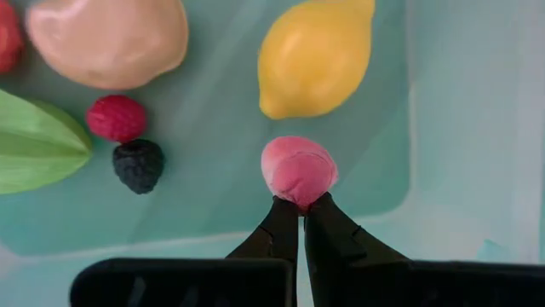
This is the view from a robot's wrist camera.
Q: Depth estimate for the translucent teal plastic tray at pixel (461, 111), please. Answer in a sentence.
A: It's roughly 14.2cm from the lens.
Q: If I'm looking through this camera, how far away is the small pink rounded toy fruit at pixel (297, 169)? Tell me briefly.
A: 9.3cm from the camera.
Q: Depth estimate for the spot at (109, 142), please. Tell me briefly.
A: 14.2cm or so.
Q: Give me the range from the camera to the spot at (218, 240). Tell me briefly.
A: Around 15.5cm.
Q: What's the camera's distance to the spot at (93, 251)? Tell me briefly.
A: About 15.5cm.
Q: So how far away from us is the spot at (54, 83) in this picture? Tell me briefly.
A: Roughly 13.7cm from the viewpoint.
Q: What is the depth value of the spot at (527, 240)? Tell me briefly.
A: Approximately 15.0cm.
